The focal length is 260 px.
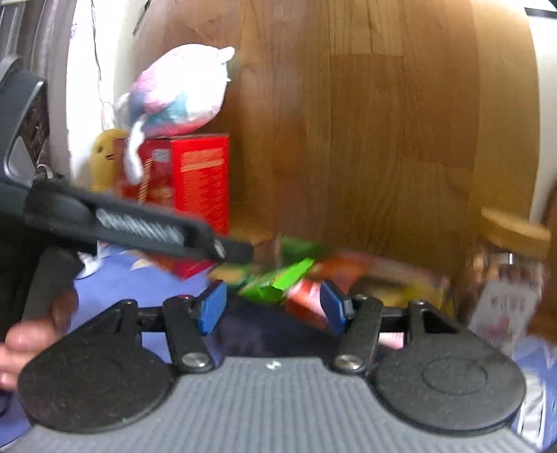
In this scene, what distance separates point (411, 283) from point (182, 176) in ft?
0.940

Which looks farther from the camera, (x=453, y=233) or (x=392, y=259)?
(x=392, y=259)

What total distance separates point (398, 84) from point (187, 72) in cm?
26.5

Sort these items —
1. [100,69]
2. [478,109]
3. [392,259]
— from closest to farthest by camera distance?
[478,109], [392,259], [100,69]

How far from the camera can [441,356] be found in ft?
0.167

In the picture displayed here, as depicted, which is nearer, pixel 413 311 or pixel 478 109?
pixel 413 311

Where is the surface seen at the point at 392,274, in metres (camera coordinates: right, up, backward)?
(0.121, -0.049, -0.243)

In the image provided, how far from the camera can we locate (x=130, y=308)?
7.8cm

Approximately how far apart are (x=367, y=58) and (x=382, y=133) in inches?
3.59

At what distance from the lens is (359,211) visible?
0.989 ft

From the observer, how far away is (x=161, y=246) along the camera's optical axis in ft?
0.340

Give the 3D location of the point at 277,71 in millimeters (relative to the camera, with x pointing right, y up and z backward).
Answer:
(5, 211, -306)

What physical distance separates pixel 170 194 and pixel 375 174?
0.818ft

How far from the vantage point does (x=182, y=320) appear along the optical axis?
0.247ft

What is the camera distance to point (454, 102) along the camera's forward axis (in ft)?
0.642

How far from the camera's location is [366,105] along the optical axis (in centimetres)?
25.6

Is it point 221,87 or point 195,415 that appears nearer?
point 195,415

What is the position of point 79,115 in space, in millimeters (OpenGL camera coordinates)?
(-522, 296, -497)

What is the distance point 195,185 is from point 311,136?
0.534 ft

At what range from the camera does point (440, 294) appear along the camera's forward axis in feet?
0.662

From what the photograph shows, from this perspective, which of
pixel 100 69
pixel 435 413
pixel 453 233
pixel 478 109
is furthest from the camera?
pixel 100 69

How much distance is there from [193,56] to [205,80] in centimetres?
5.0

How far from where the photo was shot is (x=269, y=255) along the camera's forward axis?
0.931 ft
